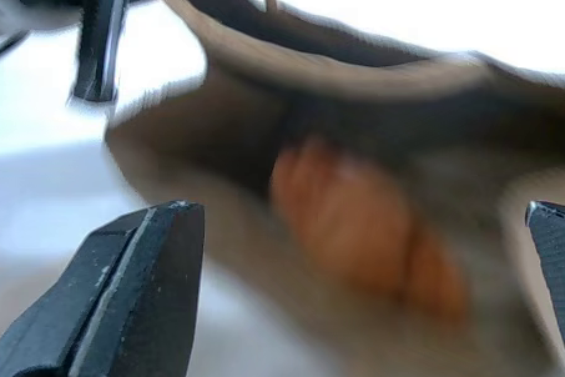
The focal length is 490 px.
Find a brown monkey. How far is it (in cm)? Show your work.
Position in the image: (363, 224)
Edges: (293, 148), (429, 316)
Apparent size = √((429 − 293)² + (316 − 148)²) = 216 px
Actual size ≈ 8.7 cm
Distance = focal length × actual size / apparent size = 490 × 8.7 / 216 = 19.7 cm
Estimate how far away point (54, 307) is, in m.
0.06
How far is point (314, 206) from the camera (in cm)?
20.3
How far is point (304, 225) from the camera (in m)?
0.20
